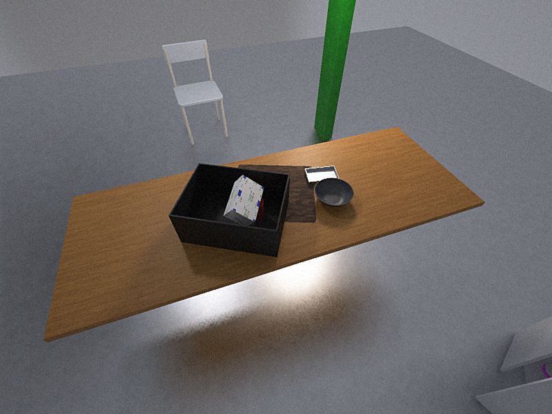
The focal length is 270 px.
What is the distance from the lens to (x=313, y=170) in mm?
1388

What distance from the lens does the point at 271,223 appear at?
1.161 meters

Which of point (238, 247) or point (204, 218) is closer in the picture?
point (238, 247)

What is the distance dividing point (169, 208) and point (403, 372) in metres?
1.536

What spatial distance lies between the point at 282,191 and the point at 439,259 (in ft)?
4.839

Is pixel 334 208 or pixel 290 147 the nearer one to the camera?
pixel 334 208

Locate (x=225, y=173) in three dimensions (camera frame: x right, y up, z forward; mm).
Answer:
(-222, 146, 1181)

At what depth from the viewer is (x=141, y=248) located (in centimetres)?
108.7

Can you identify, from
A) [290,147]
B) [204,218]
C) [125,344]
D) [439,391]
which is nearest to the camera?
[204,218]

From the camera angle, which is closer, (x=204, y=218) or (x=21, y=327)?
(x=204, y=218)

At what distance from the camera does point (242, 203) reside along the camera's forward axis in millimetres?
1006

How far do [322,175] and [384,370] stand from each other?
1148mm

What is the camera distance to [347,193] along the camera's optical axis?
125.6 cm

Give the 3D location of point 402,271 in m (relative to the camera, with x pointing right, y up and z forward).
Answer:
(0.898, -0.457, 1.915)

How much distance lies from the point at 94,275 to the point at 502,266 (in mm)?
2489

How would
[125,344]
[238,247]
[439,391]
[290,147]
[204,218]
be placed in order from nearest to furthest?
1. [238,247]
2. [204,218]
3. [439,391]
4. [125,344]
5. [290,147]

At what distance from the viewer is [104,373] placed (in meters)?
1.508

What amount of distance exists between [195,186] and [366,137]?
40.40 inches

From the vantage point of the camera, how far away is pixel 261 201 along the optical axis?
3.807 ft

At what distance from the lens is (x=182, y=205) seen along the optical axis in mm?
1061

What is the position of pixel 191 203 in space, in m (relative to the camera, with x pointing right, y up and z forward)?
(-0.357, 0.013, 1.140)

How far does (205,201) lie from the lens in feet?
4.095

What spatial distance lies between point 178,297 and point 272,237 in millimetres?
396
